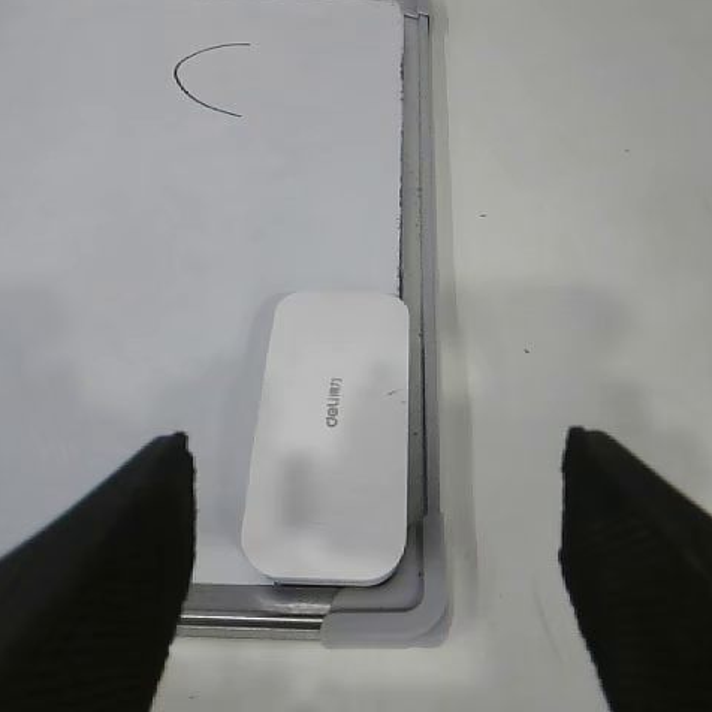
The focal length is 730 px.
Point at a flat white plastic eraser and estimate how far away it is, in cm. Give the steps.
Pixel: (331, 439)
Edges: (253, 434), (407, 440)
Size in pixels = sqrt((407 - 253)**2 + (440 - 434)**2) = 154 px
True size ~ 6.0 cm
Distance = focal length * true size / size in pixels = 730 * 6.0 / 154 = 28.4 cm
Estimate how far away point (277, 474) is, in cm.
27.8
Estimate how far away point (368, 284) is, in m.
0.372
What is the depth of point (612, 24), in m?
0.523
